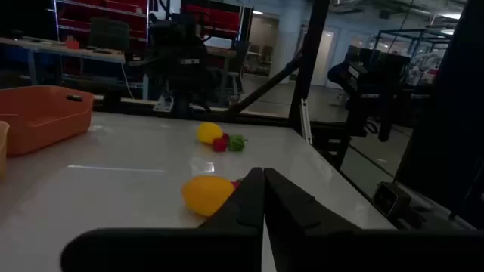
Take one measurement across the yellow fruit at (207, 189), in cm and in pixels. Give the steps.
Actual span ≈ 6.1 cm
Edge pixels: (189, 208), (220, 177)
Span in the image = √((220 − 189)² + (208 − 177)²) = 44 px
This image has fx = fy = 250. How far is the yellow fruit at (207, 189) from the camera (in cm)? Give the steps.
Depth = focal length × actual span ÷ span in the image = 250 × 6.1 ÷ 44 = 34.7 cm
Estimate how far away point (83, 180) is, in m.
0.394
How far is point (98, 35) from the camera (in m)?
3.020
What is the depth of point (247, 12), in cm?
370.5
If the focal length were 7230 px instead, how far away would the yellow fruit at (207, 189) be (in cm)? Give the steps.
Depth = focal length × actual span ÷ span in the image = 7230 × 6.1 ÷ 44 = 1002.3 cm
